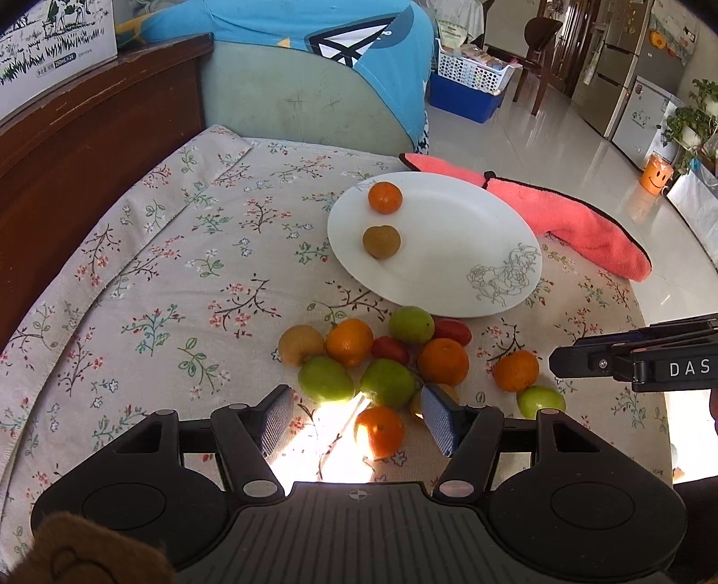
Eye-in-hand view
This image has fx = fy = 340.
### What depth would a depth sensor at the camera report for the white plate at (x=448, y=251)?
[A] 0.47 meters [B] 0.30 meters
B

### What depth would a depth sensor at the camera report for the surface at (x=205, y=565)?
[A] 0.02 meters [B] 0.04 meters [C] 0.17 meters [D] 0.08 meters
B

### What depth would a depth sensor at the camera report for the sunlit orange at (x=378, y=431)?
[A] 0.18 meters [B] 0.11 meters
A

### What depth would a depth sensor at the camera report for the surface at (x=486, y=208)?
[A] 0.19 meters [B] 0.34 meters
B

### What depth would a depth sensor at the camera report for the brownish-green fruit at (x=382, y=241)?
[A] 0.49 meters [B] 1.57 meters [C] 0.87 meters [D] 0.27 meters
D

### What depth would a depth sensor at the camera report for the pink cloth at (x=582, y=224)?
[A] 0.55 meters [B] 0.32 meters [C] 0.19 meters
B

